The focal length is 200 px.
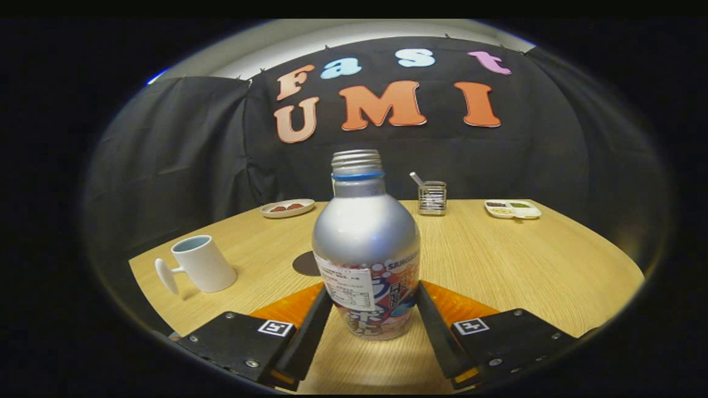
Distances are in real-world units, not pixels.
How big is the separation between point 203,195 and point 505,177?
56.55 inches

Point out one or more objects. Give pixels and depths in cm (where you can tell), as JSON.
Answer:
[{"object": "white divided dish", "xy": [512, 208], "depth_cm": 45.0}, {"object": "wire holder", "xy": [432, 198]}, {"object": "small plate", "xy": [287, 207]}, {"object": "white cup", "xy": [205, 263], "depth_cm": 21.7}, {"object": "wooden table", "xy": [511, 261], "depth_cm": 23.0}, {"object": "silver bottle", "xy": [365, 243], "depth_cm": 9.9}]

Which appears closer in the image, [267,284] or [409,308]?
[409,308]

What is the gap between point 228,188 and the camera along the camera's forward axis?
0.970m

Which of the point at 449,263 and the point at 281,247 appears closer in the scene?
the point at 449,263

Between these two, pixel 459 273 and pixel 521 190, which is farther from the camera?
pixel 521 190

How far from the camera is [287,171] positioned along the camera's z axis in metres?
1.089

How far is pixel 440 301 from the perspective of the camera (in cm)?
10.2

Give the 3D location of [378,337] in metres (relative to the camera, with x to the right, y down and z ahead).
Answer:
(0.018, 0.128, 0.125)

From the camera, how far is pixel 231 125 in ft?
3.214

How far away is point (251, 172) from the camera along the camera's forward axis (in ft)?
3.593

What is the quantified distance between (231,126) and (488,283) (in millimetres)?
1367

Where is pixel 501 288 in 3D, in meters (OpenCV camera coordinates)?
(0.183, 0.125, 0.176)

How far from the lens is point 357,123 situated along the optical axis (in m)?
0.858

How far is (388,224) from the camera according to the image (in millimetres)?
104

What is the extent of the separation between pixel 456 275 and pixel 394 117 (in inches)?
30.02

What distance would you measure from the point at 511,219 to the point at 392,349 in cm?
48.7

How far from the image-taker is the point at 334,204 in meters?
0.116
